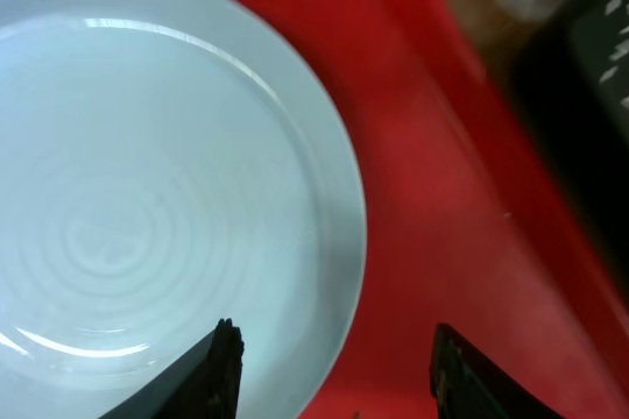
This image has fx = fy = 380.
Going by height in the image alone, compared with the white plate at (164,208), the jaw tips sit lower.
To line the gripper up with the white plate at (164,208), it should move 6.4 cm left and 1.0 cm up.
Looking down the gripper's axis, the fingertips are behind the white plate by 5.7 cm.
